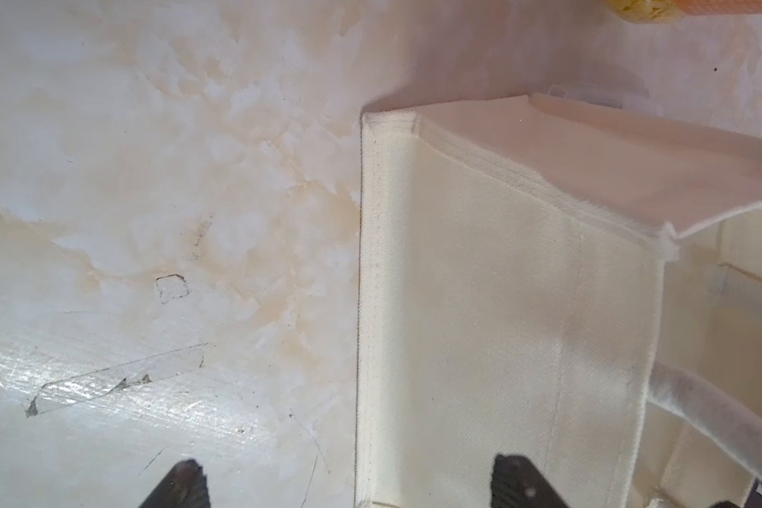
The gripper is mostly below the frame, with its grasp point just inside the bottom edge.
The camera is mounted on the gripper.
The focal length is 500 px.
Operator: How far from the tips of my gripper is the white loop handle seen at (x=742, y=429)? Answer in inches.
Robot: Roughly 3.8 in.
